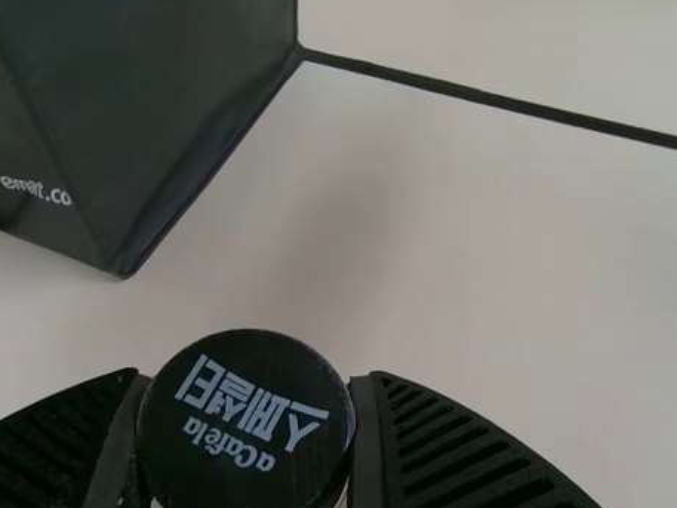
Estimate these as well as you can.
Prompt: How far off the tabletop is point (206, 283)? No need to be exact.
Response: Roughly 0 centimetres

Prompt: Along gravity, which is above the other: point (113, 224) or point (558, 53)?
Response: Point (113, 224)

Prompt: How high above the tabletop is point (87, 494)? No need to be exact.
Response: Roughly 23 centimetres

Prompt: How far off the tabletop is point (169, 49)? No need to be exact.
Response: Roughly 11 centimetres

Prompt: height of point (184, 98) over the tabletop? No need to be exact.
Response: Roughly 7 centimetres

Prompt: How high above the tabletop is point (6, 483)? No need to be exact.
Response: Roughly 23 centimetres

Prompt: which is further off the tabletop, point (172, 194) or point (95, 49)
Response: Point (95, 49)

